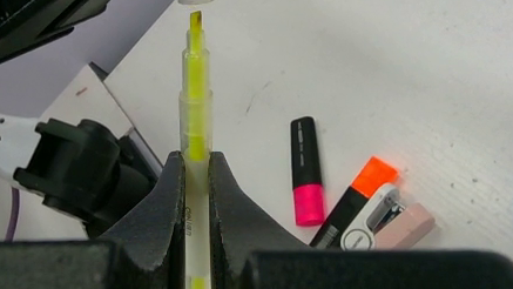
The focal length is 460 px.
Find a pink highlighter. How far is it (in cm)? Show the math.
Position in the image: (306, 187)
Edges: (293, 173), (321, 170)
Apparent size = √((321 − 293)² + (173 − 170)²) = 28 px
True size ≈ 2.5 cm
Distance from the camera = focal length × true size / apparent size = 460 × 2.5 / 28 = 41.1 cm
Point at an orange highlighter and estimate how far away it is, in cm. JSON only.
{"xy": [356, 196], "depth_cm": 37.4}
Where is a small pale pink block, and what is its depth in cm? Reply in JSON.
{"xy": [395, 222], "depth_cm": 33.8}
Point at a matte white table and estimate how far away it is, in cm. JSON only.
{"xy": [430, 69], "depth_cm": 40.6}
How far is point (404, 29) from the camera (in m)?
0.441
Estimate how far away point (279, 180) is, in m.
0.441
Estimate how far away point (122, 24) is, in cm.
73.3
